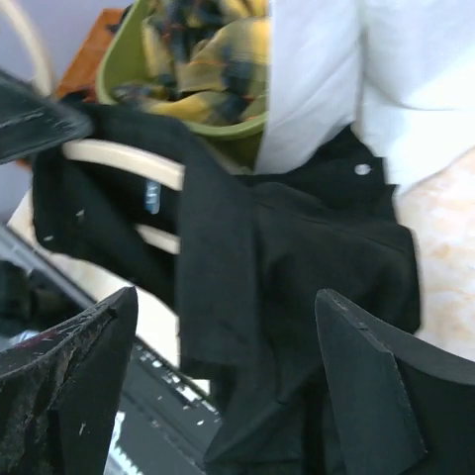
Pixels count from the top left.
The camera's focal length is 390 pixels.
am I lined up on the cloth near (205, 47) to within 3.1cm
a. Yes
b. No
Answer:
b
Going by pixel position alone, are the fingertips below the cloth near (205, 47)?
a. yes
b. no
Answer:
a
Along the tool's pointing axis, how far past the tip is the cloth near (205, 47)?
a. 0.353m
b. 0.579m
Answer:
a
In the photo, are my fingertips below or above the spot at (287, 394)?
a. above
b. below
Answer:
a
